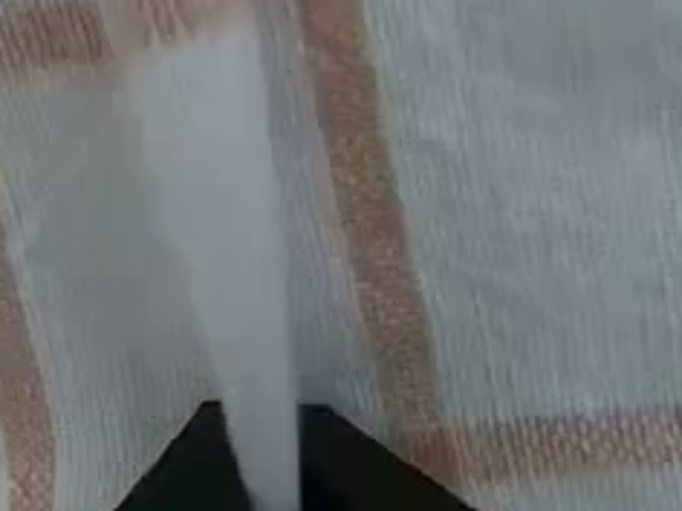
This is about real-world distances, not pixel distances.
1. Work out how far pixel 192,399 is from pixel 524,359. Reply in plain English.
The distance is about 3.7 centimetres.
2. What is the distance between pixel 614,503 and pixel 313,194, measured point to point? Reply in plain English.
About 4.8 centimetres apart.
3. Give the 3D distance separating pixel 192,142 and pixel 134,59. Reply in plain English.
Around 1.1 centimetres.
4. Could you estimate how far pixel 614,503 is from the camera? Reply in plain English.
It's 11.0 centimetres away.
